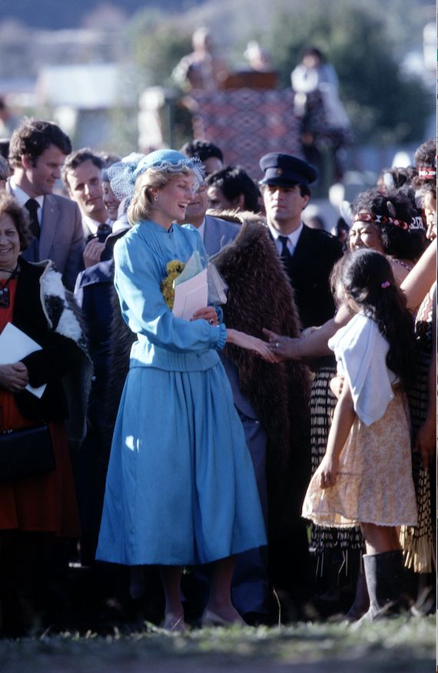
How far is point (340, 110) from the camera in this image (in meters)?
30.9

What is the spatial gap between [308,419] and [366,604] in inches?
61.7

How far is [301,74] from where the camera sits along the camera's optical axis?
3234 cm

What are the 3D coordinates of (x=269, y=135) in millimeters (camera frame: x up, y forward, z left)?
(2472, 29040, -618)

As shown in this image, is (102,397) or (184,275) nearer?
(184,275)

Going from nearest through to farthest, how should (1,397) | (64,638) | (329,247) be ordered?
1. (64,638)
2. (1,397)
3. (329,247)

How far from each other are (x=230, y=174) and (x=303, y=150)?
16.2 m

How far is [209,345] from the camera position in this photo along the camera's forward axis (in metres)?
9.98

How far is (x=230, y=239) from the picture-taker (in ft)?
38.1

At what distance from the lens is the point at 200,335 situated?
986cm

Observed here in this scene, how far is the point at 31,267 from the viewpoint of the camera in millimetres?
11259

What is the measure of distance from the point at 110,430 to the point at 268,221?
2188 mm

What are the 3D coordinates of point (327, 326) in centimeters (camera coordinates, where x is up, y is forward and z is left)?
(5, 1073, -49)

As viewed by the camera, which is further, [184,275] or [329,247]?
[329,247]

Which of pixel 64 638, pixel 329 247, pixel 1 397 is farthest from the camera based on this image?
pixel 329 247

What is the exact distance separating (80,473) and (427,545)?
335 centimetres

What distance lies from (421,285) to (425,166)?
809 millimetres

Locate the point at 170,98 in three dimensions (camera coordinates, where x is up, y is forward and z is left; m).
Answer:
(3.31, 32.83, 0.67)

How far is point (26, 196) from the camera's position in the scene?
1340cm

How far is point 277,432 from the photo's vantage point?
444 inches

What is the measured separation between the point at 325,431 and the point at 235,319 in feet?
2.57

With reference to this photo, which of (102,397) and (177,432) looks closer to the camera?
(177,432)

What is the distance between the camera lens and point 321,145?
99.4 feet
